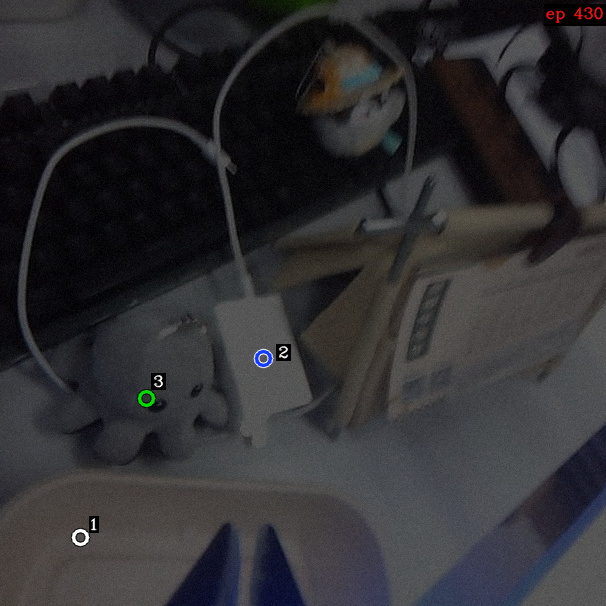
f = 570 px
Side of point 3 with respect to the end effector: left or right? left
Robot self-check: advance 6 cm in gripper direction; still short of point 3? Yes
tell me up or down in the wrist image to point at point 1 down
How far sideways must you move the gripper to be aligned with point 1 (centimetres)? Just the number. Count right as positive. -10.0
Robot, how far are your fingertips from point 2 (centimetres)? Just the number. 22.6
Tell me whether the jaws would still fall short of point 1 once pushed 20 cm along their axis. No
